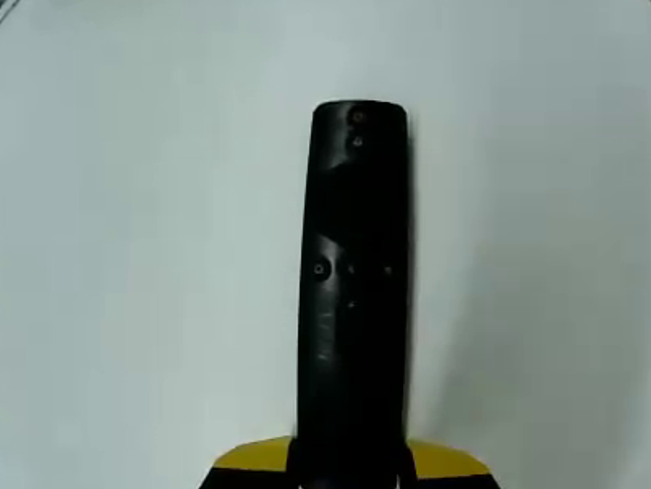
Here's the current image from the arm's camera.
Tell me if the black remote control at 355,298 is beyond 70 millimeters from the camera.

yes

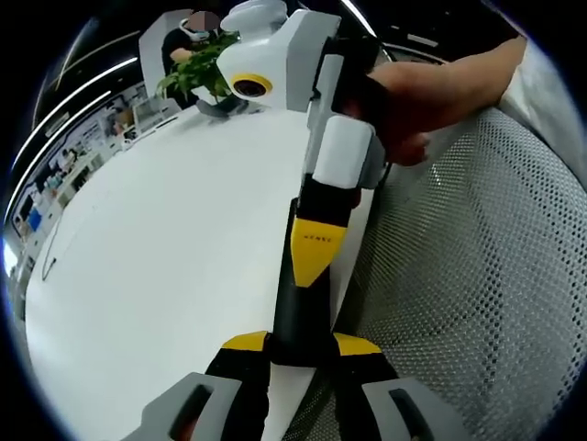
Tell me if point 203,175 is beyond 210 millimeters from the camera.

yes

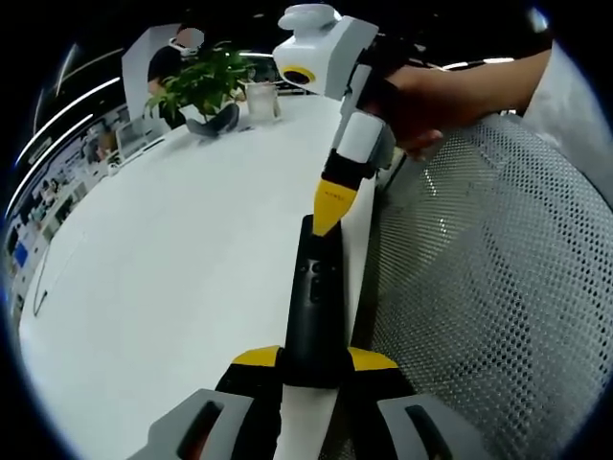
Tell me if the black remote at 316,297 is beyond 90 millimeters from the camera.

yes

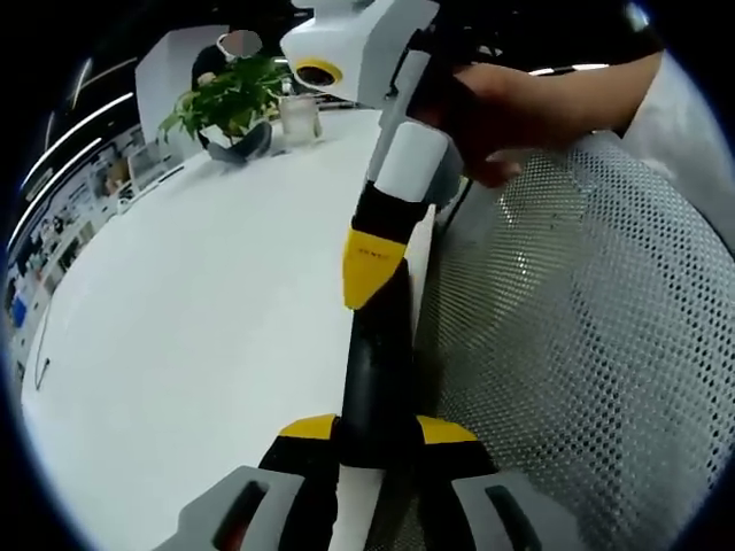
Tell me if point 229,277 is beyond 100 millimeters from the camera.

yes

